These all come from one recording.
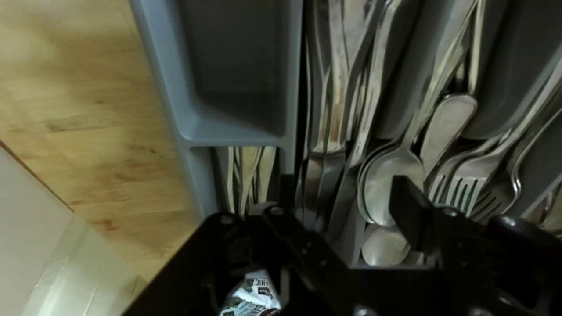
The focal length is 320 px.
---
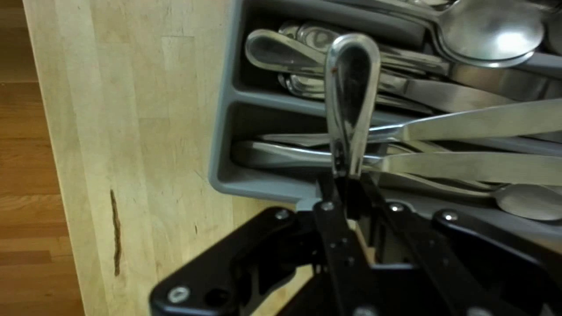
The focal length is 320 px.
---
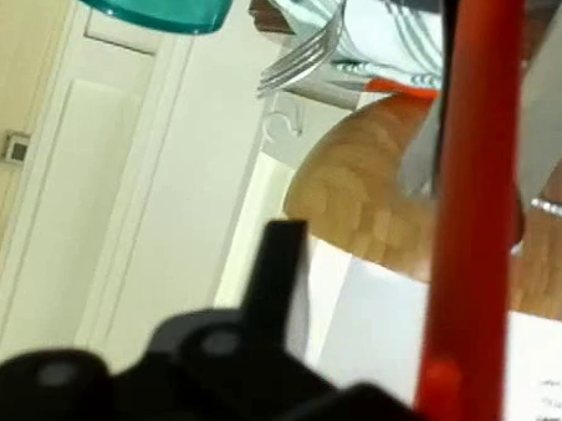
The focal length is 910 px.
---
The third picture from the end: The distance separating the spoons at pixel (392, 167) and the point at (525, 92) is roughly 83 mm.
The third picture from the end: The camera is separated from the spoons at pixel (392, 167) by 221 mm.
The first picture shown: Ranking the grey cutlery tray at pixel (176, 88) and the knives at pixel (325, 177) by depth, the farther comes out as the knives.
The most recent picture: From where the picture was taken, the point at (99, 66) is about 2109 mm away.
